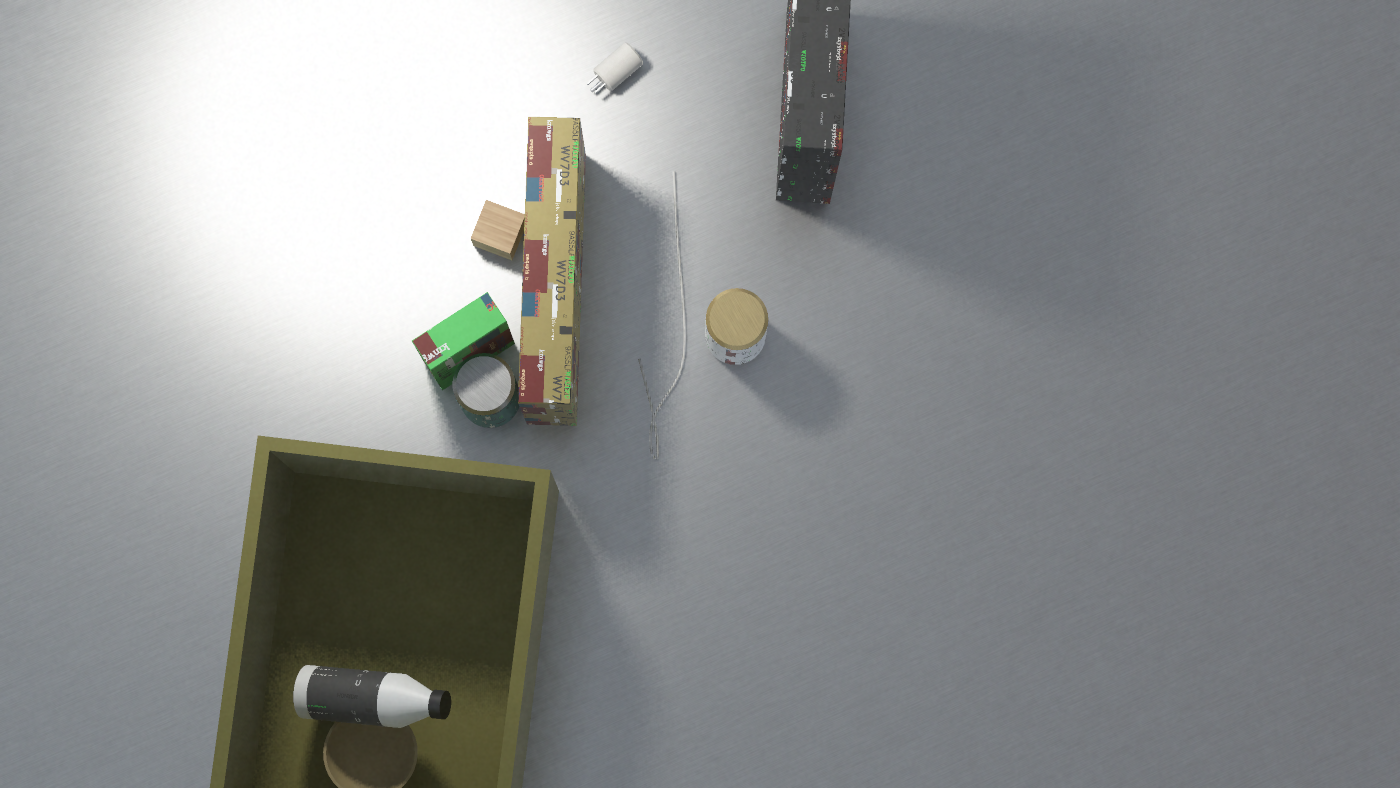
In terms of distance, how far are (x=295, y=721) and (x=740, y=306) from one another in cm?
65.3

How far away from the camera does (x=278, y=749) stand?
11.479ft

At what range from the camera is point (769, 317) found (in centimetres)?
356.3

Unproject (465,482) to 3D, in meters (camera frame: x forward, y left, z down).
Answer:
(3.416, 0.245, 0.092)

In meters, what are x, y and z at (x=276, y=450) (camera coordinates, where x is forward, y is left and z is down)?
(3.321, 0.430, 0.057)

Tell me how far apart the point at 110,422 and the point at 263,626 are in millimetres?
302

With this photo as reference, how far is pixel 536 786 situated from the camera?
137.70 inches

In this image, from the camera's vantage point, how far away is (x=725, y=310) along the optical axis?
344.0 centimetres

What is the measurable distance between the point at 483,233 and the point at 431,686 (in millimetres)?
490

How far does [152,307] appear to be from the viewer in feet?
11.685

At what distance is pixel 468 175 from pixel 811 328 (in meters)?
0.412

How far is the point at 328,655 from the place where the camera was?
3.512 m

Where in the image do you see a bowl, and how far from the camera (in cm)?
(369, 755), 347.2 cm

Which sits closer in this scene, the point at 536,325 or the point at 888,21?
the point at 536,325

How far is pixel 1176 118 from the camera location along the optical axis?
11.786 ft

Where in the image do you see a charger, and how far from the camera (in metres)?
(616, 68), 3.564 metres

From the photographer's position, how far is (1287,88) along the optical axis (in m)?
3.597

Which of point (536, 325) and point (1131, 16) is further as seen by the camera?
point (1131, 16)
